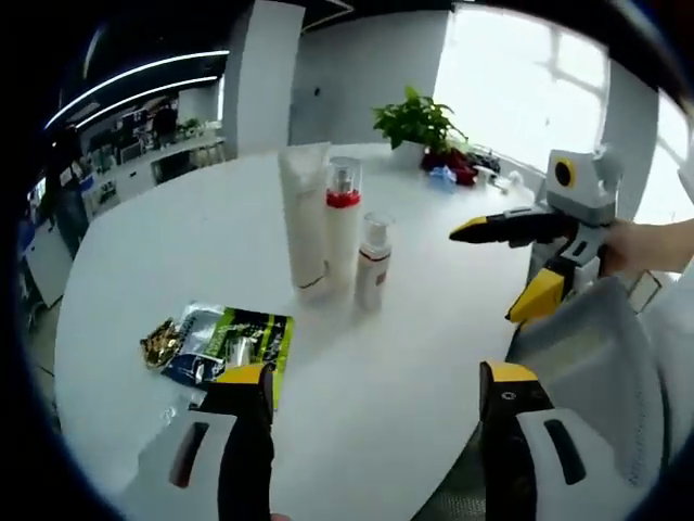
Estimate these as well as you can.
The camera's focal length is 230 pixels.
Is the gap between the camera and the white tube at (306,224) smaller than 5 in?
no
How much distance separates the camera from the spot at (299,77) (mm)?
2348 mm
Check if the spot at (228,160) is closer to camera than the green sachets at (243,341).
no
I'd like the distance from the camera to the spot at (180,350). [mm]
184 mm
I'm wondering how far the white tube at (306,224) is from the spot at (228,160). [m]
2.857 m
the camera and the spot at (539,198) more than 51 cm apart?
yes
